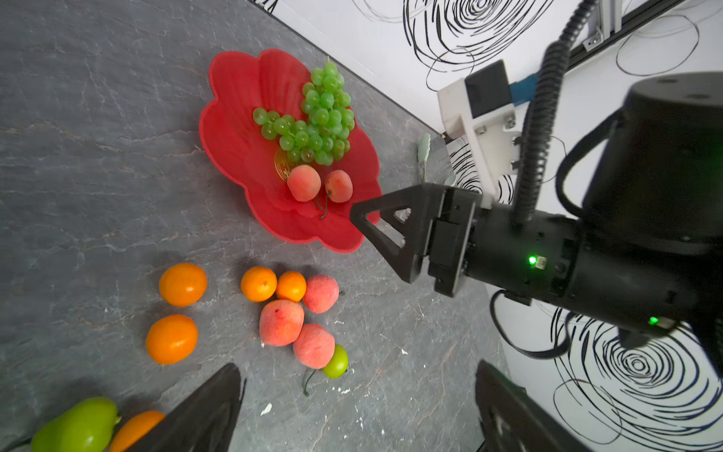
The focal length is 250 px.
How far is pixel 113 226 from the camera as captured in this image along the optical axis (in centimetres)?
20.2

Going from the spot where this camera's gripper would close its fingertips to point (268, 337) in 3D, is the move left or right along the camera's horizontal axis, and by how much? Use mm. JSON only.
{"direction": "left", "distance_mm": 85}

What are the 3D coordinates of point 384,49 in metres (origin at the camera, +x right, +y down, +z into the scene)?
(0.056, -0.365, 0.550)

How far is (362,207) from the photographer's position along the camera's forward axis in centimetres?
21.4

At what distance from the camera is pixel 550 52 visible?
122 millimetres

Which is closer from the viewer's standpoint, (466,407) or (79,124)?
(79,124)

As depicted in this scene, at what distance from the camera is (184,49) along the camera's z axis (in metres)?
0.289

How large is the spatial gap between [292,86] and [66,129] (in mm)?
230

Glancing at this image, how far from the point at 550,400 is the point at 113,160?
0.924 m

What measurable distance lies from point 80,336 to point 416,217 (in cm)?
24.4

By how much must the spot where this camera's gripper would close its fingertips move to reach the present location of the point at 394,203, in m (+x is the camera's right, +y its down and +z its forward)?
(0.026, -0.068, 0.095)

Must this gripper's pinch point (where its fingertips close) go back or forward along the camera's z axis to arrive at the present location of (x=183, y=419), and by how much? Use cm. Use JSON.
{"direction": "back", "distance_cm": 2.9}

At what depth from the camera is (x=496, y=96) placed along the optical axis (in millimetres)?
169

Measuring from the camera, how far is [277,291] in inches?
10.39

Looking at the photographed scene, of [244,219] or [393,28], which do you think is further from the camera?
[393,28]

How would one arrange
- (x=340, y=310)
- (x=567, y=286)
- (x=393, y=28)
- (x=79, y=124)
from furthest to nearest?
(x=393, y=28)
(x=340, y=310)
(x=79, y=124)
(x=567, y=286)

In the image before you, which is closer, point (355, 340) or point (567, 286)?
point (567, 286)

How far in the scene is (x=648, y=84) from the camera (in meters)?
0.115

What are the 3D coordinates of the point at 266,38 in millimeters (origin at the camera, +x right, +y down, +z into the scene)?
(-141, -273, 387)

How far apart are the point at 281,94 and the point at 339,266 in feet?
0.765

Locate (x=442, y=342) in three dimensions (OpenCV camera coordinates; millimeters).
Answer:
(158, 201, 474)

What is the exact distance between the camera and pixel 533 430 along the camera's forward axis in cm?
6.4

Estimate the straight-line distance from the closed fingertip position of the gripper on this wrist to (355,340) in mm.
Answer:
255

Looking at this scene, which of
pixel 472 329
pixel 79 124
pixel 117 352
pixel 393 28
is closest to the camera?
pixel 117 352

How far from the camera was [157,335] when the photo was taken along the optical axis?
0.182 metres

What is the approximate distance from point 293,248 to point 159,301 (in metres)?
0.137

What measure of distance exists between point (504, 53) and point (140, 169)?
0.756 metres
